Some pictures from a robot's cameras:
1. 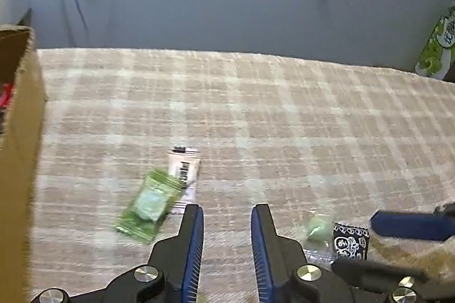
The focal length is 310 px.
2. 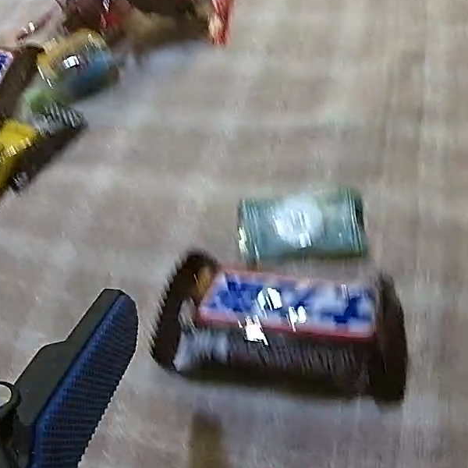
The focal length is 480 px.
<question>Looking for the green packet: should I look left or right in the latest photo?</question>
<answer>Right.</answer>
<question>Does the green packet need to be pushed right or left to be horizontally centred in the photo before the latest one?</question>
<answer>Right.</answer>
